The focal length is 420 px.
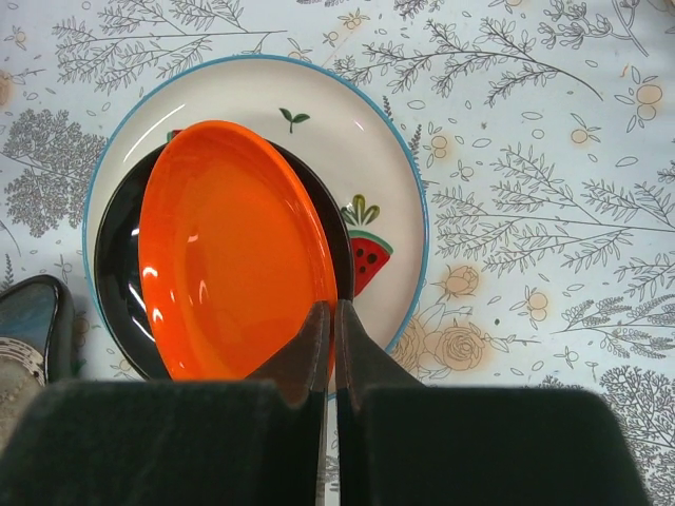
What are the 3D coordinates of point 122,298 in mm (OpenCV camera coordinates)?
(-121, 23, 232)

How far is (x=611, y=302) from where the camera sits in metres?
0.23

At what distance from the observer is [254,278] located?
199 millimetres

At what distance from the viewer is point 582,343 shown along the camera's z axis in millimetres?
234

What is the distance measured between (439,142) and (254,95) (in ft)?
0.37

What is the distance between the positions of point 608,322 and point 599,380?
0.03 meters

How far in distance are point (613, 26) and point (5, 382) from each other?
44.5cm

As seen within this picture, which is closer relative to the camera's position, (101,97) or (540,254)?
(540,254)

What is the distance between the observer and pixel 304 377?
0.08 meters

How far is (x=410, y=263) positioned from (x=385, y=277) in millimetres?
17

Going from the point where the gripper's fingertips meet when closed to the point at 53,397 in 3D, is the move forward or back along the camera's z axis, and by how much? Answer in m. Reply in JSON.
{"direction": "back", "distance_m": 0.115}

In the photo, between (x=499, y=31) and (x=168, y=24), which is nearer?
(x=499, y=31)

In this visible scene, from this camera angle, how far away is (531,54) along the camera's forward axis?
23.8 centimetres

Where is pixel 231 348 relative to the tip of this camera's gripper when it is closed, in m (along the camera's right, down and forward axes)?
(-0.053, 0.027, 0.062)

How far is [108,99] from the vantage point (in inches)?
11.07

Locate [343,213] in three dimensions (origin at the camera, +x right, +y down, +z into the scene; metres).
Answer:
(0.003, -0.025, 0.239)

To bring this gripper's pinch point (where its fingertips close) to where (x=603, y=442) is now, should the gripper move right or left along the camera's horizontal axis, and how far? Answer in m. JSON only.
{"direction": "right", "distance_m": 0.022}

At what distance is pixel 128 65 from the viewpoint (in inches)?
10.97

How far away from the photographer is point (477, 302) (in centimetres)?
24.3

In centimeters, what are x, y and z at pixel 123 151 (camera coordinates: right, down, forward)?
(-13.0, -6.5, 25.0)

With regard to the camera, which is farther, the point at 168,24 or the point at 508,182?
the point at 168,24

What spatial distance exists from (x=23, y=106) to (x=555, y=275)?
372 mm

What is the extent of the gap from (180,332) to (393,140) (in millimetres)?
155

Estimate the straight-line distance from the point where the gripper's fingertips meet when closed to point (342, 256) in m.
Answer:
0.05

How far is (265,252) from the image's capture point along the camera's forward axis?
7.57 inches
